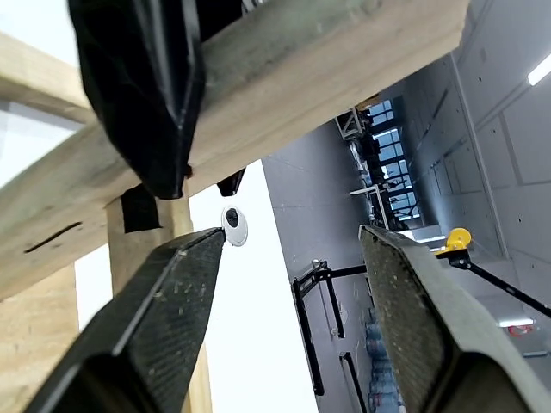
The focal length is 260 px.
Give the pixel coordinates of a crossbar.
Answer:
[326, 59]

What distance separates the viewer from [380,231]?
0.089 m

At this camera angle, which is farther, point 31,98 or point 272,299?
point 272,299

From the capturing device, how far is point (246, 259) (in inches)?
13.23

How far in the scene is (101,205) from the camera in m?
0.100

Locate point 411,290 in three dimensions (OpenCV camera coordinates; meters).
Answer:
(0.030, 0.017, 0.061)

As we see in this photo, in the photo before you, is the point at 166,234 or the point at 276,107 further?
the point at 166,234

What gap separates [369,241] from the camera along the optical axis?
0.091m

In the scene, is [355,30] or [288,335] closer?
[355,30]

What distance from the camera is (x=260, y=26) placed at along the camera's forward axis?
6.2cm

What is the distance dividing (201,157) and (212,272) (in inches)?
1.59

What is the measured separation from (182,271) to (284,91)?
5.5 centimetres

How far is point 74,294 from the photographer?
0.543ft

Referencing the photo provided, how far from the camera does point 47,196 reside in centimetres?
9.1

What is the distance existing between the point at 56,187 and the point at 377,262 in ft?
0.365

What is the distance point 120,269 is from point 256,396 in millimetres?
274

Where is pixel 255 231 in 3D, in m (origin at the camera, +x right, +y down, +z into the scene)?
(-0.042, 0.016, 0.367)

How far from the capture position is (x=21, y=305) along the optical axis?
144 millimetres
